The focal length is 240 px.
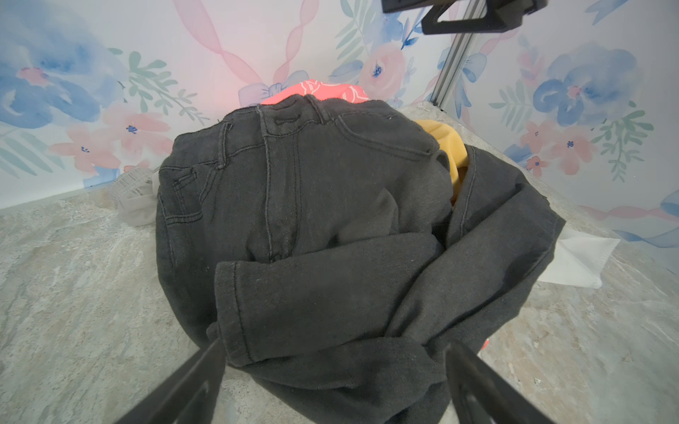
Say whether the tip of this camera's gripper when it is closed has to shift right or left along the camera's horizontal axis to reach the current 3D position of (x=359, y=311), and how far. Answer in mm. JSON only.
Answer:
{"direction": "right", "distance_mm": 21}

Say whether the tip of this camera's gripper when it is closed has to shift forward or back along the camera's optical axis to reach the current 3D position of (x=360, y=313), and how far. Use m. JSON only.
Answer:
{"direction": "forward", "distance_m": 0.095}

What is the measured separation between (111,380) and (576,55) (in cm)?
86.0

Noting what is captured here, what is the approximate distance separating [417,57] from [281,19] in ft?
1.203

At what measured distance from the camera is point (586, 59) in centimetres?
45.9

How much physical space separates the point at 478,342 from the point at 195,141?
0.340 meters

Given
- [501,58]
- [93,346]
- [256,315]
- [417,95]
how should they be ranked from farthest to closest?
[417,95] > [501,58] > [93,346] > [256,315]

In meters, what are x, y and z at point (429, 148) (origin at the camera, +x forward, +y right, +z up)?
(0.230, 0.092, 0.062)

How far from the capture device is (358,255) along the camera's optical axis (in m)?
0.190

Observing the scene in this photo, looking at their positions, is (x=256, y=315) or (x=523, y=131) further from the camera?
(x=523, y=131)

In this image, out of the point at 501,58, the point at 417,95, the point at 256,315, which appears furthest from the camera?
the point at 417,95

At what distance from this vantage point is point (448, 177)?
0.257 m

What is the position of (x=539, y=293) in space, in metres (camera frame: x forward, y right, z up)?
(0.351, 0.304, -0.105)

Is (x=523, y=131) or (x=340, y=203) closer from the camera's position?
(x=340, y=203)

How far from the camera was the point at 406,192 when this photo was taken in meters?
0.239

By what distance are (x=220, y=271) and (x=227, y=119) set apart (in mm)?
189

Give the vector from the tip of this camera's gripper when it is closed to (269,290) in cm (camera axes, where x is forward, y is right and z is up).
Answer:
(7.5, -4.5, 0.2)

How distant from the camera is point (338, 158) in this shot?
21.2 centimetres

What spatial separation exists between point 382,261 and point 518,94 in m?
0.623

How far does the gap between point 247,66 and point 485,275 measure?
1.445 feet

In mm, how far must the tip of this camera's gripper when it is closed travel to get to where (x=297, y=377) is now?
122

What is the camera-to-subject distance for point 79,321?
257 millimetres

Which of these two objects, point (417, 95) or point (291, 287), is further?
point (417, 95)

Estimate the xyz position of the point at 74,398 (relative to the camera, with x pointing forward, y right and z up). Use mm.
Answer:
(221, -243, -158)

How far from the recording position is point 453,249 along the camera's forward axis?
207 millimetres

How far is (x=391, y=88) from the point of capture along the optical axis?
0.611 meters

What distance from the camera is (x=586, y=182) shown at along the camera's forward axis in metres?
0.514
